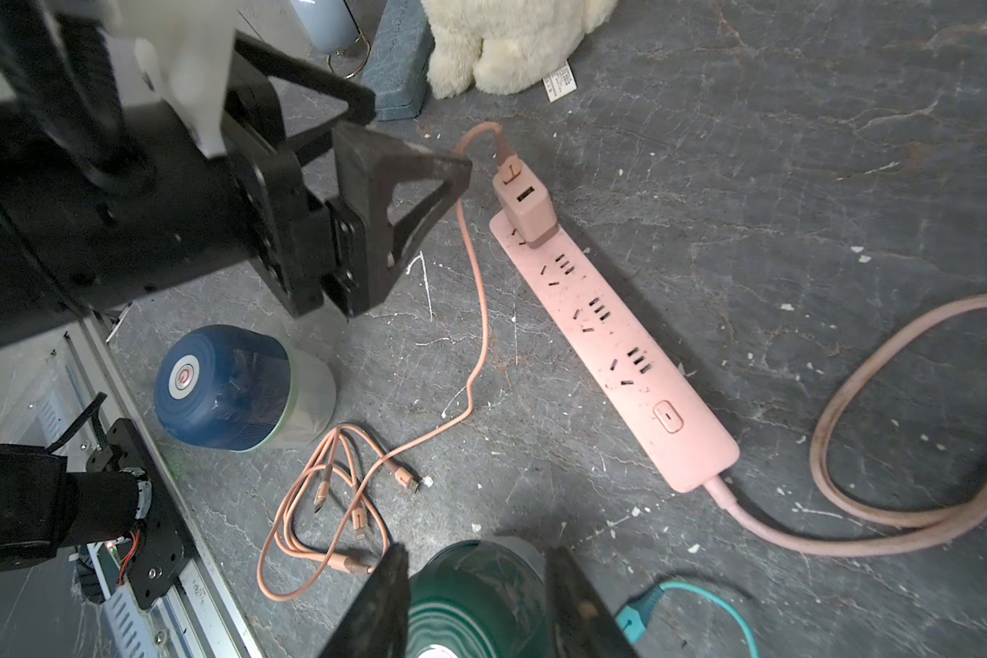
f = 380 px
If the items were listed from top to bottom as they appear in the image, would the plug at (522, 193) come before the green grinder?
yes
If a grayscale depth render shows close things white and distant things black, which would be whiter, the green grinder or the plug?
the green grinder
